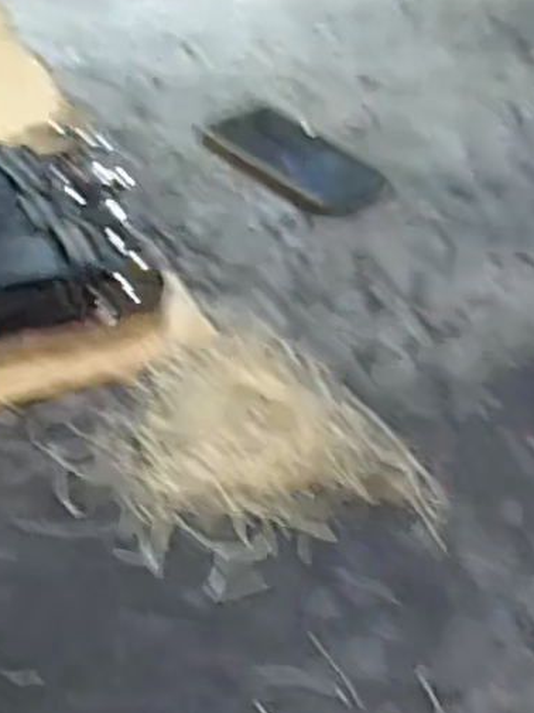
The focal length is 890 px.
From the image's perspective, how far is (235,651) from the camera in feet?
1.402

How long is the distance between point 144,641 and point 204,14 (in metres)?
0.771

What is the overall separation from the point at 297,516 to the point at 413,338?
0.180 m

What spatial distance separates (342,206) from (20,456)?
0.356 meters

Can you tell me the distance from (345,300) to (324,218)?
0.112 meters

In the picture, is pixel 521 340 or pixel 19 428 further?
pixel 521 340

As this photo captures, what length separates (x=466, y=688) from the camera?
0.423m

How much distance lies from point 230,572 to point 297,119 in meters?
0.510

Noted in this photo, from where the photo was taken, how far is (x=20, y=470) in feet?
1.646

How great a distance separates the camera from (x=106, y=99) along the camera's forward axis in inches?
33.94

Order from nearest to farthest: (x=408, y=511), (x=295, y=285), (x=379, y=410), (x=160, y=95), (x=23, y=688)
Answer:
(x=23, y=688) < (x=408, y=511) < (x=379, y=410) < (x=295, y=285) < (x=160, y=95)

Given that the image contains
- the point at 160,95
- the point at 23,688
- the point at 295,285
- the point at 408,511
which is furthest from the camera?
the point at 160,95

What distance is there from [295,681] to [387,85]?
26.11 inches

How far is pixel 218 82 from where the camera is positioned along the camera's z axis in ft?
2.966

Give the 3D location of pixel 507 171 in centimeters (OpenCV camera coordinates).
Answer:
(20.1, -15.2, 79.5)

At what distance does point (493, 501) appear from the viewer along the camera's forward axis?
20.39 inches

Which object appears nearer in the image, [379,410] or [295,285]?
[379,410]

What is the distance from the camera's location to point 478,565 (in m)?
0.480

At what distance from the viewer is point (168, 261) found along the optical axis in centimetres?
64.9

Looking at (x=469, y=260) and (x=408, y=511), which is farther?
(x=469, y=260)

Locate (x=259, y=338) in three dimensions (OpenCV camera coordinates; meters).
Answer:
(-0.006, -0.011, 0.603)

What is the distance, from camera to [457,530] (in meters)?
0.499

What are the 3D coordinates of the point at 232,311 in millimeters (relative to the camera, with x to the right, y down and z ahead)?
(-25, -29, 622)
